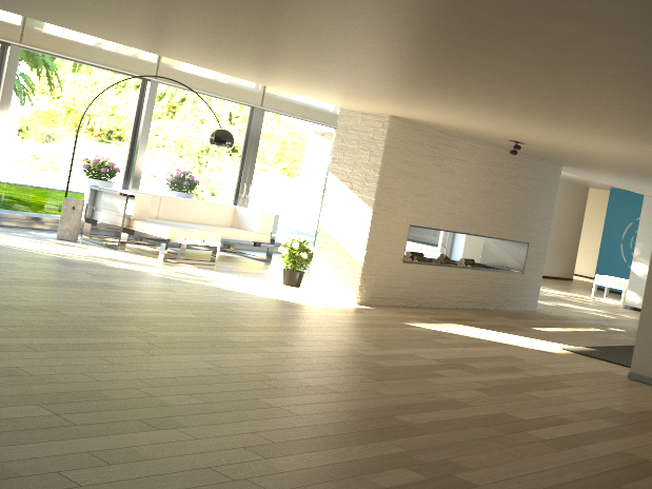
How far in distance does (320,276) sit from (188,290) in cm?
184

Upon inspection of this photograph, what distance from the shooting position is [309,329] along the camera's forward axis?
24.2 feet

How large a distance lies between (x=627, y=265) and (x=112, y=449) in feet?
56.0

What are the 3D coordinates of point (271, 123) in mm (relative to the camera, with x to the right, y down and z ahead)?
(-803, -1781, 13816)

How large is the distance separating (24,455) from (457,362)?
163 inches

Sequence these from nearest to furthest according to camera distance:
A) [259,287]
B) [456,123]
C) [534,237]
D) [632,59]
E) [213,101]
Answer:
[632,59] < [456,123] < [259,287] < [534,237] < [213,101]

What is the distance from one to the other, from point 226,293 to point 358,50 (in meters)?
3.71

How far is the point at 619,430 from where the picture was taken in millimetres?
5513

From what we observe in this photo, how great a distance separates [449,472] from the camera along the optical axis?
4048 millimetres

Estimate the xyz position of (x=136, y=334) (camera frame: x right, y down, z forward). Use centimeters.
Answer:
(-118, 56, 598)

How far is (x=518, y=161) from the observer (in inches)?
446

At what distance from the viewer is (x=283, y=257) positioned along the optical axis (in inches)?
397

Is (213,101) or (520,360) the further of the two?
(213,101)

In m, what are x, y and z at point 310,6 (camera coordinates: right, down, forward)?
(-0.08, -1.14, 4.45)

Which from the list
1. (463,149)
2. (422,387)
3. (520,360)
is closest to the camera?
(422,387)

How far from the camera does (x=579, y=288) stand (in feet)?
62.5

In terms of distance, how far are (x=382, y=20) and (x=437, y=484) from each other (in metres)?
2.15

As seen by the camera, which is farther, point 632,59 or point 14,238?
point 14,238

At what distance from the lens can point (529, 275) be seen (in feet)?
39.3

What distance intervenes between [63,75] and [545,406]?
7.73m

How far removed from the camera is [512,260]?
12.0 meters

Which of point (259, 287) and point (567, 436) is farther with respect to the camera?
point (259, 287)

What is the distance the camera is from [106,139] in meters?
12.0
